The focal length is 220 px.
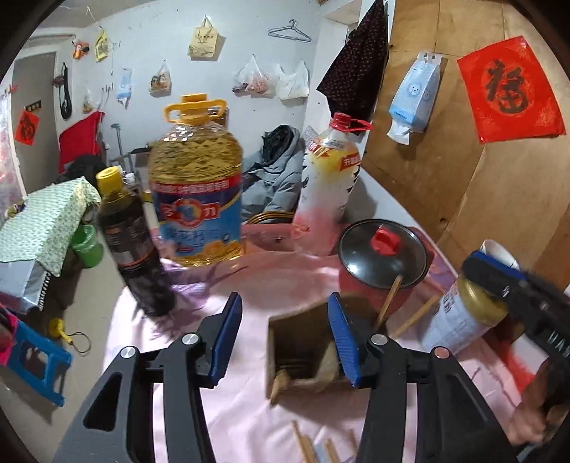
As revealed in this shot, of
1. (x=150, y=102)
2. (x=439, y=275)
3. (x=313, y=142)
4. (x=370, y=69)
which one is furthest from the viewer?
(x=150, y=102)

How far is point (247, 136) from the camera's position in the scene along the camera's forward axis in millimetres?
2092

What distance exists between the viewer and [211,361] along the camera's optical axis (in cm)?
7.4

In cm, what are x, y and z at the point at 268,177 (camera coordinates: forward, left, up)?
(93.1, 7.8, 28.7)

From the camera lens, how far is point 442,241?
615 millimetres

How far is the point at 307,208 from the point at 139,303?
1.165 ft

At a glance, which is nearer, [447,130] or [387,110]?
[447,130]

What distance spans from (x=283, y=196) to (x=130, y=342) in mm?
760

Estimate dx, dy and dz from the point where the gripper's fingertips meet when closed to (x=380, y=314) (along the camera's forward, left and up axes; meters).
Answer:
(0.087, -0.104, -0.044)

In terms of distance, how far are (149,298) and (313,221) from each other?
0.329 meters

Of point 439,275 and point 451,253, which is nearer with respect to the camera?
point 439,275

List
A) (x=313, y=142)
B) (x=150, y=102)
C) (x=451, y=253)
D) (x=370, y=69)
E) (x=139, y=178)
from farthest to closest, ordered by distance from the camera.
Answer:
(x=139, y=178), (x=150, y=102), (x=370, y=69), (x=451, y=253), (x=313, y=142)

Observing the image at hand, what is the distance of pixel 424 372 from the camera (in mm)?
65

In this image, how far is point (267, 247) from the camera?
51.1 centimetres

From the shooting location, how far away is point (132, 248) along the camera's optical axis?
239mm

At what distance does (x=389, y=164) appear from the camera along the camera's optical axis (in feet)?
2.843

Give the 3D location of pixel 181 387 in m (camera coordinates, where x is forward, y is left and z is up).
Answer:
(0.056, 0.035, -0.049)

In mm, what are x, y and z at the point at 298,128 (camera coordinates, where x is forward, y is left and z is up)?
(2131, -130, 1232)

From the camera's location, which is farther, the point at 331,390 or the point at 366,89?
the point at 366,89

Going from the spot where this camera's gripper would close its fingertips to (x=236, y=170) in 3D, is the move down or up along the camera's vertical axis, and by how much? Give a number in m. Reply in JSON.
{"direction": "up", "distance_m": 0.145}

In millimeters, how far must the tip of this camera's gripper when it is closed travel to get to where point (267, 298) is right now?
282

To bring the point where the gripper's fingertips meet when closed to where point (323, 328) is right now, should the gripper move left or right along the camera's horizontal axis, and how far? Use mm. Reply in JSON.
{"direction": "right", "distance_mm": 40}

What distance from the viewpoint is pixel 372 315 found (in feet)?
0.718

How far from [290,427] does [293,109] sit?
2390 millimetres

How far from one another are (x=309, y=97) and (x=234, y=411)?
2300 millimetres

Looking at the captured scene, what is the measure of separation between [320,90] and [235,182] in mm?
953

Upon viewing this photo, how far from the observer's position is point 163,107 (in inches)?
64.69
